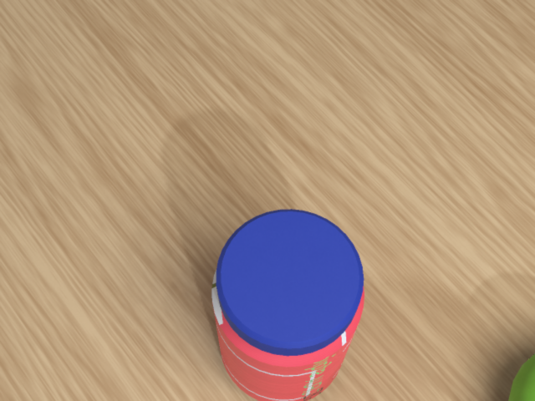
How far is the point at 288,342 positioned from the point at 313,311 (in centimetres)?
1.5

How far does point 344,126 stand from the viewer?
1.469ft

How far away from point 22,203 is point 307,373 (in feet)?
0.652

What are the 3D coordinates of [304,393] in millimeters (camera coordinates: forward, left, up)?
(354, -17, -89)

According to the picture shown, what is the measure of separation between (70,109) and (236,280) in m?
0.205

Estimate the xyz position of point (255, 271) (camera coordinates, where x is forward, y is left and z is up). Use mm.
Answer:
(297, 5, -28)

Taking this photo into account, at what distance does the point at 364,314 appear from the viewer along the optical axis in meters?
0.398

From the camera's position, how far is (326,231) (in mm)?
305

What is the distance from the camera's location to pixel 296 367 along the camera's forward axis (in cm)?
30.2

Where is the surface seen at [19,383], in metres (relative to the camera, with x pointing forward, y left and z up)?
(0.380, 0.123, -0.091)

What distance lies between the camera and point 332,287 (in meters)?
0.295

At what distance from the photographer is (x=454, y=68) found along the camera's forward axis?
18.38 inches

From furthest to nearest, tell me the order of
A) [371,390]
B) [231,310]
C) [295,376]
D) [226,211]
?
[226,211]
[371,390]
[295,376]
[231,310]

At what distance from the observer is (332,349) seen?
303 mm

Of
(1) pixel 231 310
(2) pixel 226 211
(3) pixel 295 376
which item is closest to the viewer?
(1) pixel 231 310

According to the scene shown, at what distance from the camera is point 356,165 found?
0.437 metres

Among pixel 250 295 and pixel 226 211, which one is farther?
pixel 226 211

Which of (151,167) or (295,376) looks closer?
(295,376)

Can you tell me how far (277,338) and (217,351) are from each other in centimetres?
11.0

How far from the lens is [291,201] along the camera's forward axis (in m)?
0.426

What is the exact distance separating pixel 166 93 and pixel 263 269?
0.630ft

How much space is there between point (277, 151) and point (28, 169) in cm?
14.1
